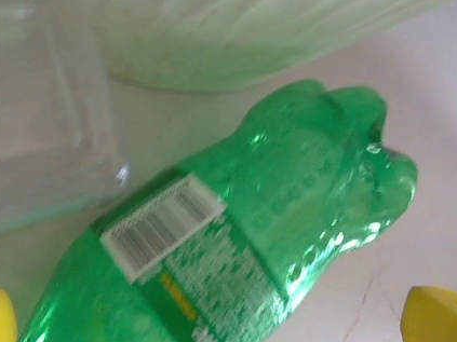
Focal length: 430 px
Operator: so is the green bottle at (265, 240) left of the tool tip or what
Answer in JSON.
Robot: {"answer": false}
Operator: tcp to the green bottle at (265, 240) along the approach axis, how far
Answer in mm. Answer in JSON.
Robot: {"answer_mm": 23}
